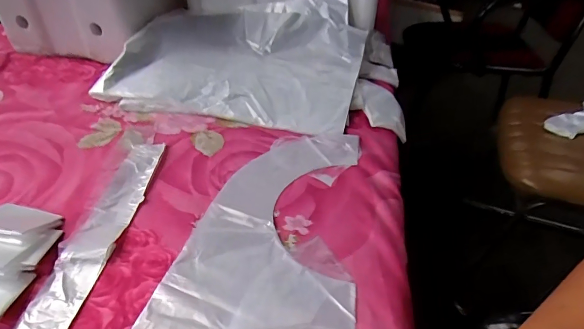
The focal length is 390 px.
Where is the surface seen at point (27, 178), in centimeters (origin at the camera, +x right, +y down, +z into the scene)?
(-34.4, 1.8, 50.1)

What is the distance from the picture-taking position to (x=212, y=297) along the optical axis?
370mm

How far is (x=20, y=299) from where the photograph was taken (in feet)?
1.19

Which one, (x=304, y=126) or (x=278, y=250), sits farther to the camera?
(x=304, y=126)

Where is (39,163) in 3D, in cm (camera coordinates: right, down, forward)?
(-34.1, -0.1, 52.3)

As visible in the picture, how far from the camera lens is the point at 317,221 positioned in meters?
0.46

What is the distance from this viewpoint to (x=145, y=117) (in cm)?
61.9

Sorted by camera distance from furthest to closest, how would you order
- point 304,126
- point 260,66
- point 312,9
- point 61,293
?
point 312,9
point 260,66
point 304,126
point 61,293

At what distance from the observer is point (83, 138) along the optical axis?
55.8cm

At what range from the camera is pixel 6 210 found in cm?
42.7

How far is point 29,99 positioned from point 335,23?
0.56 metres

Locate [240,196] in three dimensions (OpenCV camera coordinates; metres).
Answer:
(-0.064, 0.039, 0.481)

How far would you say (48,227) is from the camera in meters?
0.43

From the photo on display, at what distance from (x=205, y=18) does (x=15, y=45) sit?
0.38 metres

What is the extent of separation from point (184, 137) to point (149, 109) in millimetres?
94

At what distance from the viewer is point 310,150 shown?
554mm

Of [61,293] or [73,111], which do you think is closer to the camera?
[61,293]

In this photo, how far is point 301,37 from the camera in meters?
0.77

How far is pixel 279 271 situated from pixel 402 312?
12.6 cm

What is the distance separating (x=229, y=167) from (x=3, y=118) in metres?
0.36

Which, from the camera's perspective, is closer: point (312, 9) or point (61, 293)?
point (61, 293)

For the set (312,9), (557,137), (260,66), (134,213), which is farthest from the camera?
(557,137)

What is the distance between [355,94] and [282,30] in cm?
20.0
